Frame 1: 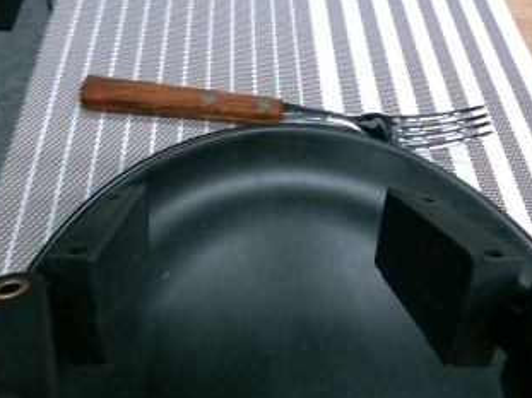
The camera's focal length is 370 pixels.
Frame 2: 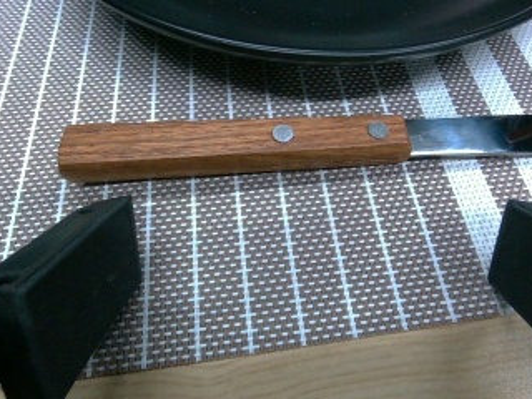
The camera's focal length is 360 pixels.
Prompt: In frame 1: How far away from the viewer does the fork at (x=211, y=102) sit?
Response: about 18.0 centimetres

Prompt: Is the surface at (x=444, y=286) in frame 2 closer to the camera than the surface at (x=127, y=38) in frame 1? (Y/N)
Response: Y

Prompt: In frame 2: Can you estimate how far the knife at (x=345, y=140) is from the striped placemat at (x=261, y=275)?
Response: about 4.4 centimetres

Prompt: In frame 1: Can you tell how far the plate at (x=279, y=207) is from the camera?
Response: about 16.3 centimetres

